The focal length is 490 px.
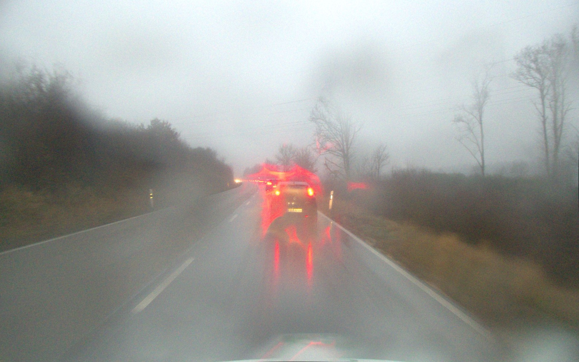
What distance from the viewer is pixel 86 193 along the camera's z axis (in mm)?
23637

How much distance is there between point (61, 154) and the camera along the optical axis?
78.5 feet

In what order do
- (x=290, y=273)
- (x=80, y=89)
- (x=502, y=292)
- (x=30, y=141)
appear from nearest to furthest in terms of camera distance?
(x=502, y=292) < (x=290, y=273) < (x=30, y=141) < (x=80, y=89)

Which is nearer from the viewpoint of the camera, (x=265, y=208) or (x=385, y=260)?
(x=385, y=260)

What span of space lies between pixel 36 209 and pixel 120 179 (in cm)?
1441

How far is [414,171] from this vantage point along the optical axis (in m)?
24.8

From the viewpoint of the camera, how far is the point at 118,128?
35634 millimetres

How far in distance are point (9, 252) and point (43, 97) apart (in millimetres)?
17029

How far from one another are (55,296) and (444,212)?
1395 cm

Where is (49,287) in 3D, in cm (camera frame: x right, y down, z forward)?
(-348, 148, 691)

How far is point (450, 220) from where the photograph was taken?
16566mm

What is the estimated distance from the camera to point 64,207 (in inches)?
806

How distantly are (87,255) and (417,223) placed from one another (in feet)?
45.4

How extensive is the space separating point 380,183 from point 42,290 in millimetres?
24512

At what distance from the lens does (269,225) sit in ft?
52.7

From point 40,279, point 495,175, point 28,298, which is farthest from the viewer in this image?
point 495,175

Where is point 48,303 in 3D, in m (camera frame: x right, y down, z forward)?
(-3.05, 1.49, 6.04)

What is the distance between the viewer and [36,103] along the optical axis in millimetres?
22376

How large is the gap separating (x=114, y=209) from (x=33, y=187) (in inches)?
151

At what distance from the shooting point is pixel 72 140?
25.0 metres

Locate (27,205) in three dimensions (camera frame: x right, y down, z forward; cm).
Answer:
(-949, 93, 1736)

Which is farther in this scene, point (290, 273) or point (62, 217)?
point (62, 217)

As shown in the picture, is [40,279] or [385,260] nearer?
[40,279]
